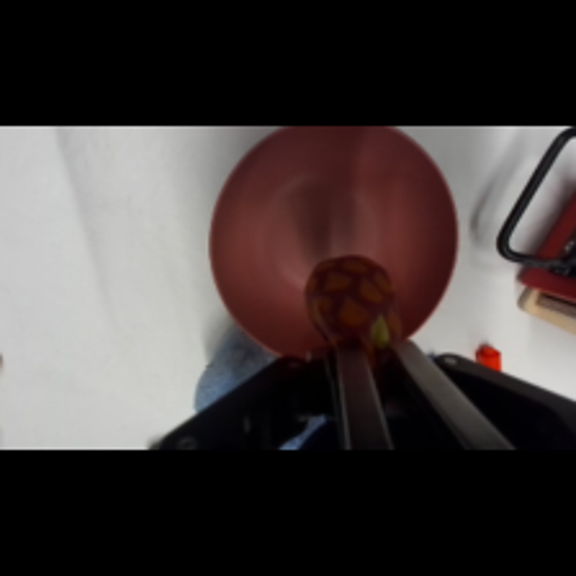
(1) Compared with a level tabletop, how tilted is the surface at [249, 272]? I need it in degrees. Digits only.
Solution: 57
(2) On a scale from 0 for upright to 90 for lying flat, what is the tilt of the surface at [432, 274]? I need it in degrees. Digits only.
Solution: 23
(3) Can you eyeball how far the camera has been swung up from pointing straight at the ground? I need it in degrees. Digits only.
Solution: 12
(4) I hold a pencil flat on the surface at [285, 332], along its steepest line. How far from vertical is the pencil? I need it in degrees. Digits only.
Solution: 26
